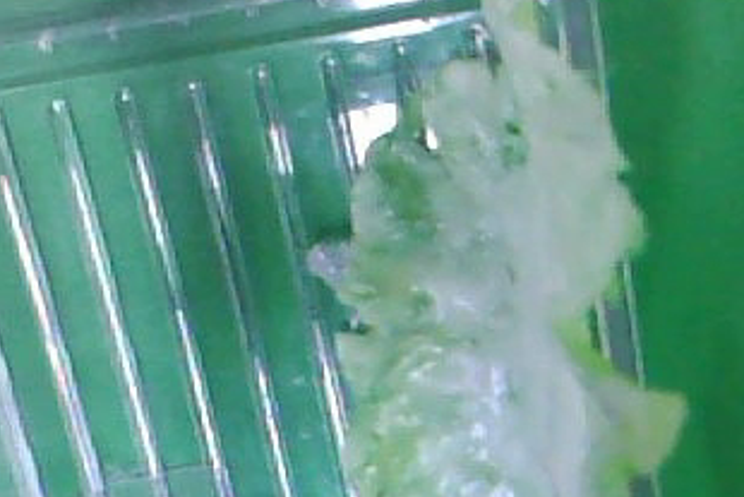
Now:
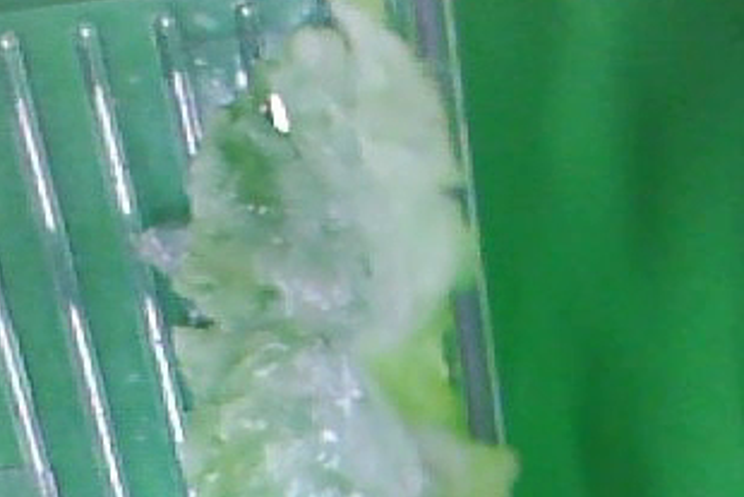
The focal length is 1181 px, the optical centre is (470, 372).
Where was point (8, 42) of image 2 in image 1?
[194, 84]
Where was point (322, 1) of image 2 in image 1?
[469, 36]
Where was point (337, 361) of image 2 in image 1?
[484, 361]
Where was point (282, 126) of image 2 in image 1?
[433, 149]
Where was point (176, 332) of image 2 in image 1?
[338, 338]
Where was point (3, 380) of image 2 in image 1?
[185, 385]
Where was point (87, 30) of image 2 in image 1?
[263, 71]
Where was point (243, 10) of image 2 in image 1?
[399, 49]
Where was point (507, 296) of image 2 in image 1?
[638, 299]
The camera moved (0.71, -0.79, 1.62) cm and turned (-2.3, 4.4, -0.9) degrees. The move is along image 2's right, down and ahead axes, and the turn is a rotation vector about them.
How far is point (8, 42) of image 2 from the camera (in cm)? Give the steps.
In image 1: (194, 84)
Lens distortion: small
Corrected for the turn = (194, 84) rotated by (2.3, -4.4, 0.9) degrees = (98, 21)
Disparity in x = 98 - 8 = 90 px
Pixels from centre = 98 - 470 = -372 px
Depth = (focal length · move right - pixels from centre · move ahead) / disparity = (1181 · 0.71 - (-372) · 1.62) / 90 = (838.51 - (-602.64)) / 90 = 1441.15 / 90 = 16.0 cm
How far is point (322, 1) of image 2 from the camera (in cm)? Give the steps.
In image 1: (469, 36)
Lens distortion: small
Corrected for the turn = (469, 36) rotated by (2.3, -4.4, 0.9) degrees = (383, -18)
Disparity in x = 383 - 322 = 61 px
Pixels from centre = 383 - 470 = -87 px
Depth = (focal length · move right - pixels from centre · move ahead) / disparity = (1181 · 0.71 - (-87) · 1.62) / 61 = (838.51 - (-140.94)) / 61 = 979.45 / 61 = 16.1 cm
